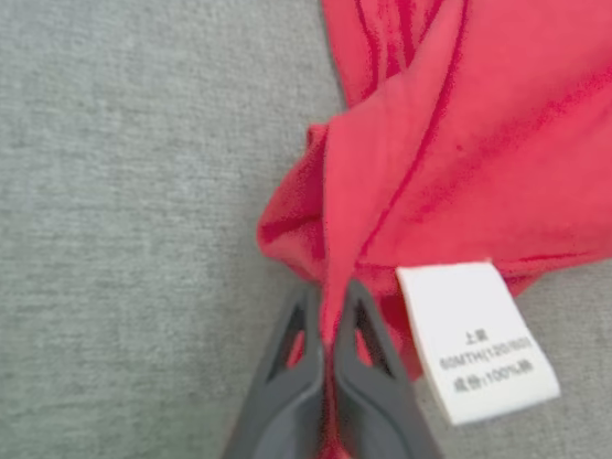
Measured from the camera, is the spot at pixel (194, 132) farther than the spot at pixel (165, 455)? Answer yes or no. yes
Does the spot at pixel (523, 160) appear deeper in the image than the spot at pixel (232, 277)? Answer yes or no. yes
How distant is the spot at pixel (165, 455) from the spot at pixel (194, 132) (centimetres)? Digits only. 7.3
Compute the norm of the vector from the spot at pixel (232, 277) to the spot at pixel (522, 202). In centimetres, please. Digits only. 7.8
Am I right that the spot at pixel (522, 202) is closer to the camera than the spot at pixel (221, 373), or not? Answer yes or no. no
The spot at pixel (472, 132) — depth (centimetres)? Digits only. 13.7
